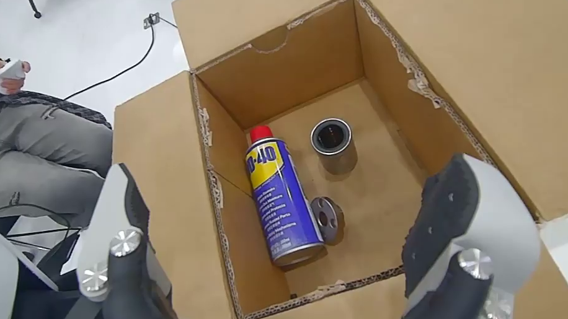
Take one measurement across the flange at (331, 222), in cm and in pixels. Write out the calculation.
Real span ≈ 6.0 cm
Endpoints: (321, 196), (339, 242)
Span in the image = √((339 − 321)² + (242 − 196)²) = 49 px
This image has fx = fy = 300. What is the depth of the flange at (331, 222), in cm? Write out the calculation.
Distance from the camera = focal length × real span ÷ span in the image = 300 × 6.0 ÷ 49 = 36.7 cm
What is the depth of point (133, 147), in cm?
35.2
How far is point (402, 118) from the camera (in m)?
0.381
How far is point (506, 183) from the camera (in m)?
0.081
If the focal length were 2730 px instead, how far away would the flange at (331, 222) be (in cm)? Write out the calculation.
Distance from the camera = focal length × real span ÷ span in the image = 2730 × 6.0 ÷ 49 = 334.3 cm
